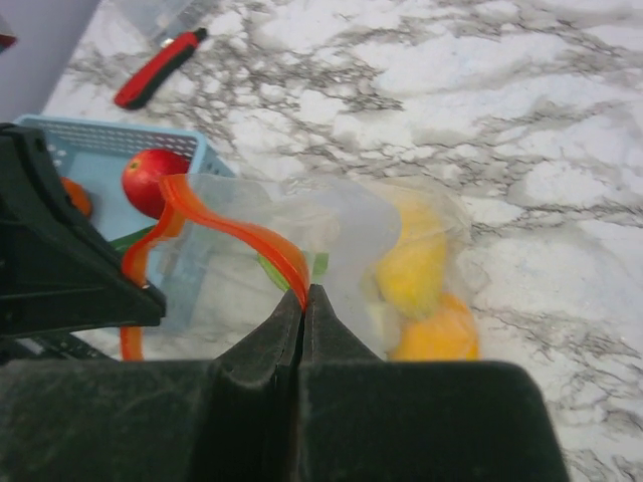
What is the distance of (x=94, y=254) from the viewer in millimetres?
210

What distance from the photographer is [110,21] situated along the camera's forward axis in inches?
24.26

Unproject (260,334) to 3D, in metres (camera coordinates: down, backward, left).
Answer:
(0.023, -0.098, 0.016)

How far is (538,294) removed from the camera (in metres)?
0.340

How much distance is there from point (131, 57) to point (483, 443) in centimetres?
68.9

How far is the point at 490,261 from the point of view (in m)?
0.359

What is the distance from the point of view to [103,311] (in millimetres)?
215

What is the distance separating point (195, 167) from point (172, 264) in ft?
0.316

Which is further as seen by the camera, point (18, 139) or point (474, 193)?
point (474, 193)

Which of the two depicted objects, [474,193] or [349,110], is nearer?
[474,193]

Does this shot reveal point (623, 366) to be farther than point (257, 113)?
No

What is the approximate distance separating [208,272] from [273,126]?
18.8 centimetres

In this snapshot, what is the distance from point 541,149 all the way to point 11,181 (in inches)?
15.85

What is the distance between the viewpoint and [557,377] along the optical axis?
1.051 feet

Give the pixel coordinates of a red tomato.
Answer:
[157, 178]

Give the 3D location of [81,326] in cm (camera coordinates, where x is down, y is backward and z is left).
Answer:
(4.6, -21.4, 13.3)

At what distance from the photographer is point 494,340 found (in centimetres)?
34.1

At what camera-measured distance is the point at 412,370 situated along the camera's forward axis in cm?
3.5
